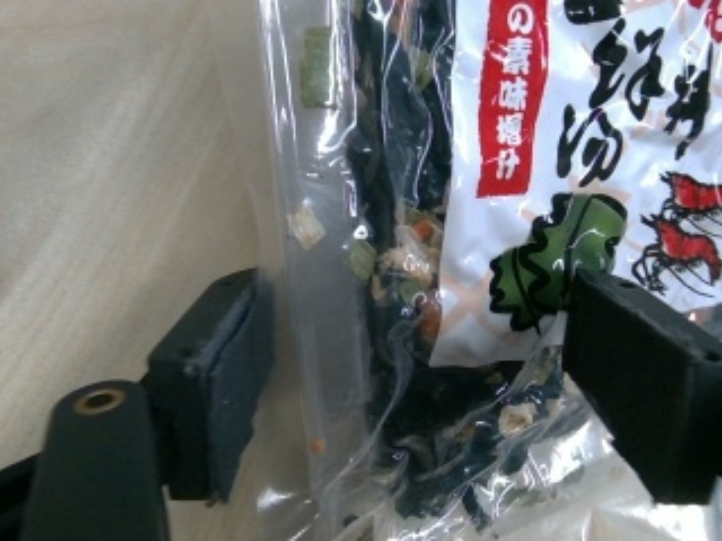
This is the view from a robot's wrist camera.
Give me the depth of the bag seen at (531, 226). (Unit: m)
0.088 m

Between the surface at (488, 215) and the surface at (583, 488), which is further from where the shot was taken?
the surface at (583, 488)

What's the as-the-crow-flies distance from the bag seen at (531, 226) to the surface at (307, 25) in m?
0.051 m

